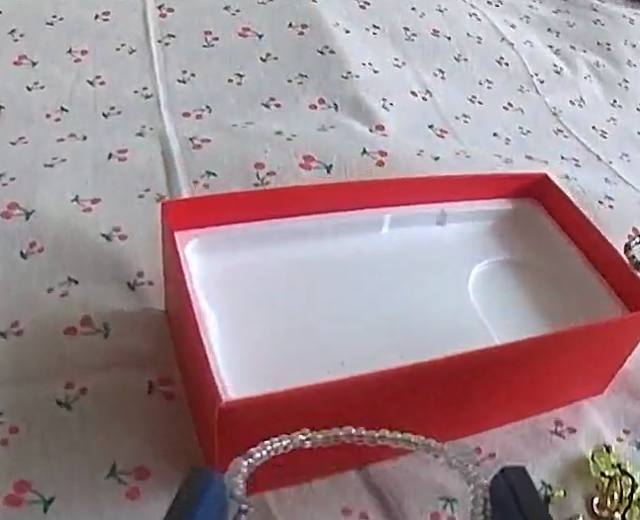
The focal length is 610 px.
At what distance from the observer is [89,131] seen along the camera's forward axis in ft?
1.094

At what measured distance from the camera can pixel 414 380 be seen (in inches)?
6.96

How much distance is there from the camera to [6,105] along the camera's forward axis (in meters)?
0.332

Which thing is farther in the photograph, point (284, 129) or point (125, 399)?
point (284, 129)

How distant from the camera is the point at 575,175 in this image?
14.49 inches

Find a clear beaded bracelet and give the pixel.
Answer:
(361,440)

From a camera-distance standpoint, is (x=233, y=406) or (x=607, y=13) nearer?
(x=233, y=406)

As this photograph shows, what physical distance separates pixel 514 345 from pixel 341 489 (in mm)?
77

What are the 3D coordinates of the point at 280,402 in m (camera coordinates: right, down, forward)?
(-0.011, 0.038, 0.161)

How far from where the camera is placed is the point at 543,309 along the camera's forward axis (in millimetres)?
236

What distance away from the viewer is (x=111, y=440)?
19.4cm

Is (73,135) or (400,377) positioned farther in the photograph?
(73,135)

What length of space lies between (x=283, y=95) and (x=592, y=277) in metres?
0.223

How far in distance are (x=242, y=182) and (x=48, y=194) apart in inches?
3.87

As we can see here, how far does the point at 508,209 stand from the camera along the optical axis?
10.58 inches

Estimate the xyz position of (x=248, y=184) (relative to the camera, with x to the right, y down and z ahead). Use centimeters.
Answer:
(-3.6, -3.8, 30.6)

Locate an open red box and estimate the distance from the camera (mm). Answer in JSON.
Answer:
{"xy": [410, 390], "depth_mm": 180}

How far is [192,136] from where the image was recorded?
13.17 inches

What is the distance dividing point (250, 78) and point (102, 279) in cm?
19.1
